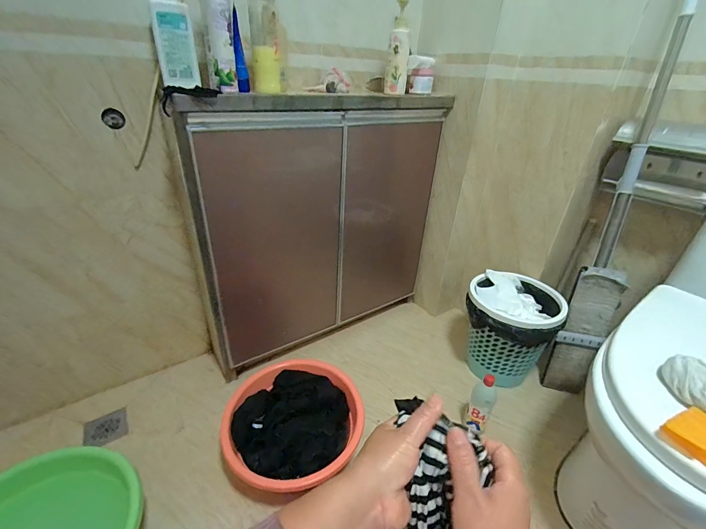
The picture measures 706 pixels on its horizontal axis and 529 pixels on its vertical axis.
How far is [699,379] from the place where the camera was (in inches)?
20.32

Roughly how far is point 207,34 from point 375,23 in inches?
21.18

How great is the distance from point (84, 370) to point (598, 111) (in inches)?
61.43

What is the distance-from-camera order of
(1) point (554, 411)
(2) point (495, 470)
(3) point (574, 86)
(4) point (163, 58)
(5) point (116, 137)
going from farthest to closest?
(1) point (554, 411)
(3) point (574, 86)
(5) point (116, 137)
(4) point (163, 58)
(2) point (495, 470)

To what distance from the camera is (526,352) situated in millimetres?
957

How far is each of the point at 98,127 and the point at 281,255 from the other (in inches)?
20.12

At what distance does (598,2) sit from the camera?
75.4 cm

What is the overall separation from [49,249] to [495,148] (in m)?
1.260

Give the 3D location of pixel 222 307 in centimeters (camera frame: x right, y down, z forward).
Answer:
(-35.7, 11.8, 90.6)

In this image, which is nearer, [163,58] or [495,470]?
[495,470]

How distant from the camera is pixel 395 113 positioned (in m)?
0.932

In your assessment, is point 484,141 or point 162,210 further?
point 484,141

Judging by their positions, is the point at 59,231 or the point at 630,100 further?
the point at 630,100

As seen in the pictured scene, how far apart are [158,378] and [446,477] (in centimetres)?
104.4

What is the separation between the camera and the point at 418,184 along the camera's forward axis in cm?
115.8

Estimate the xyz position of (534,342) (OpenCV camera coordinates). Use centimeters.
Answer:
(51.1, 21.9, 93.3)

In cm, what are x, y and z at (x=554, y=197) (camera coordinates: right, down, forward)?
(59.0, -19.7, 96.9)

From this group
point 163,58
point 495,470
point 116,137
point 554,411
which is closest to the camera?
point 495,470

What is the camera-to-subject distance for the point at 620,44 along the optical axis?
0.764 meters

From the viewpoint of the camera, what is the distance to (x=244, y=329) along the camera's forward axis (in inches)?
39.61

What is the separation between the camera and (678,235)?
926mm

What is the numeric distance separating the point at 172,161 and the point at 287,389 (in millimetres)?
673

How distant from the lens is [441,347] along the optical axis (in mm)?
1202
